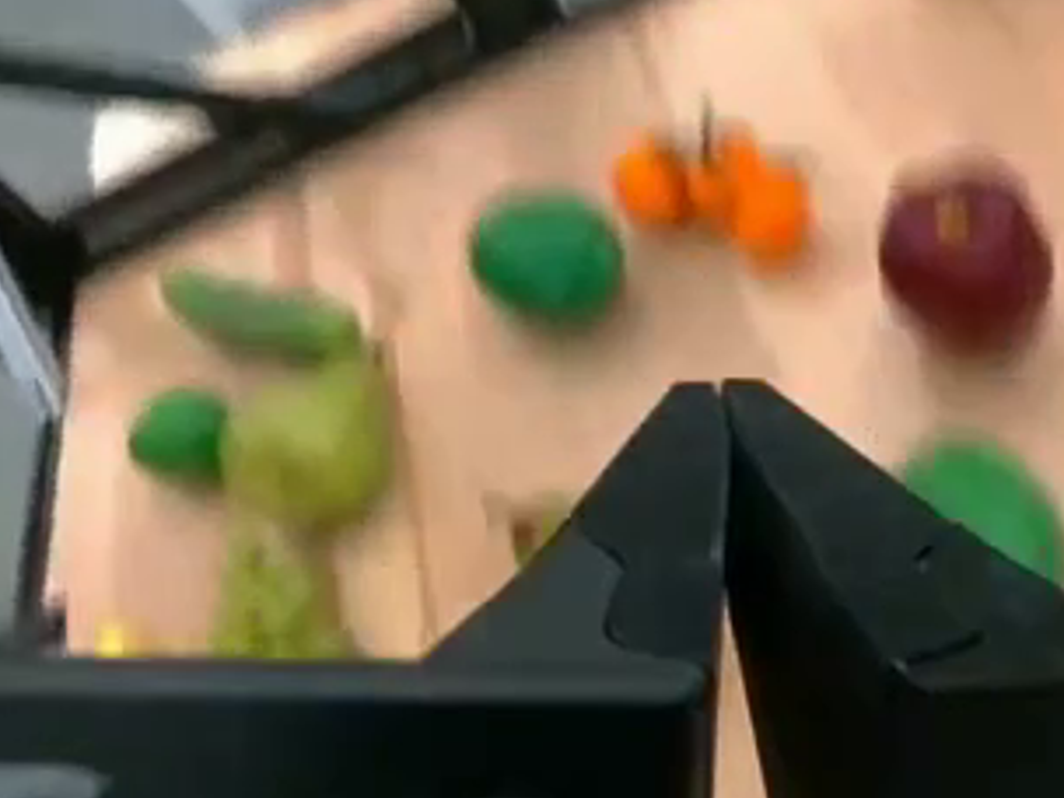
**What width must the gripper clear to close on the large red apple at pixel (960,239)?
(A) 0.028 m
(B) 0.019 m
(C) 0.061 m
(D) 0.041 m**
C

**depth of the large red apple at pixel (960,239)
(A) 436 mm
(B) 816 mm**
A

